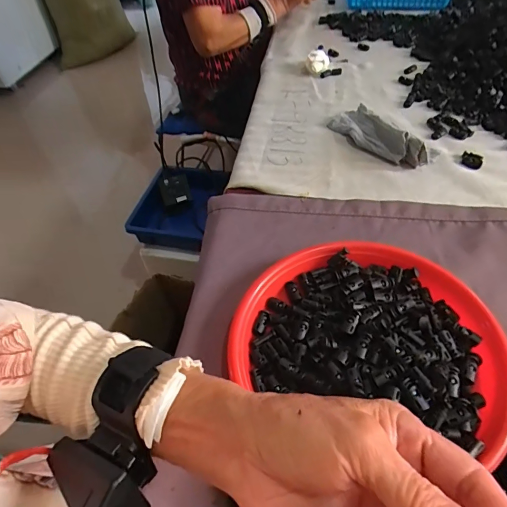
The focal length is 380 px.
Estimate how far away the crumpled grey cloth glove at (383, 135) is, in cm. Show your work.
Edges: (339, 113), (424, 165)
Real size: about 15.7 cm
Apparent size = sqrt((424 - 339)^2 + (165 - 113)^2) = 100 px
Distance = focal length * real size / apparent size = 380 * 15.7 / 100 = 59.7 cm
